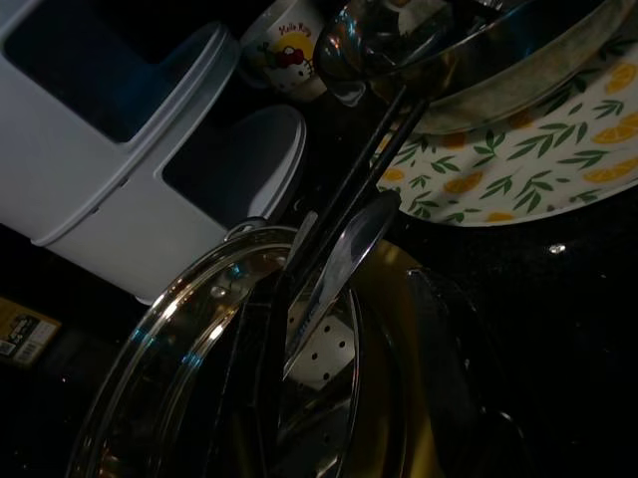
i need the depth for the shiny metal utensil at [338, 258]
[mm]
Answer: 136
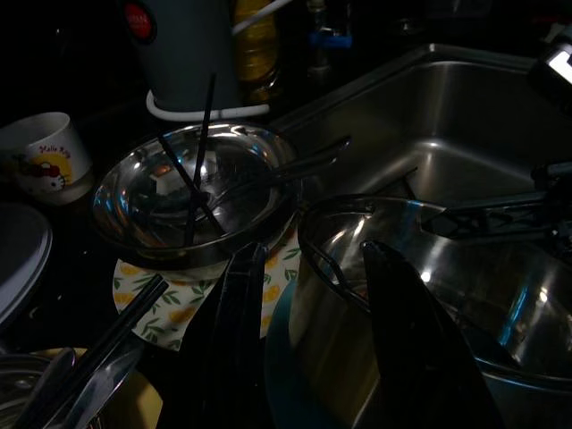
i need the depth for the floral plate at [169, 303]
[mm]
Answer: 279
